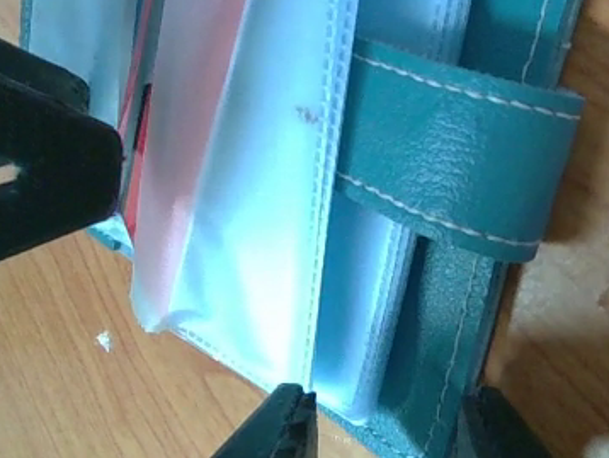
For someone looking through this camera's viewfinder, is the blue-grey card holder near column 422, row 113 on their left or right?
right
For someone looking through this camera's viewfinder, is the blue-grey card holder near column 422, row 113 on their left or right?
right
